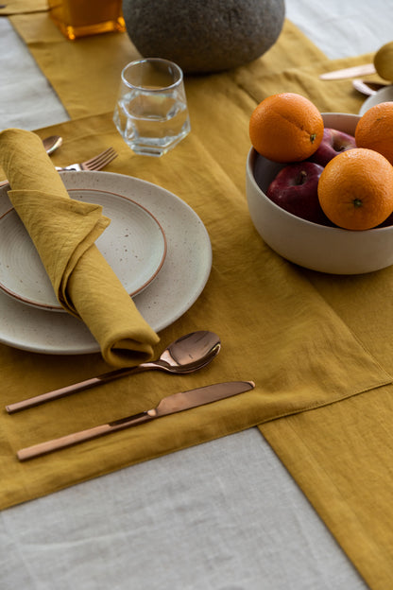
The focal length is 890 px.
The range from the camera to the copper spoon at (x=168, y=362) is 789 millimetres.
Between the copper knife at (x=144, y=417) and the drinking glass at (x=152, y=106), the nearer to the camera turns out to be the copper knife.
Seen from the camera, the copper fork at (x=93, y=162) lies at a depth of 989 millimetres.
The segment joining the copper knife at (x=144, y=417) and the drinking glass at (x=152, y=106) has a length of 437 millimetres.
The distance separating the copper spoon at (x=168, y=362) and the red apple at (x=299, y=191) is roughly 204 millimetres.
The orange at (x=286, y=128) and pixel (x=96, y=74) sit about 414 millimetres from each other.
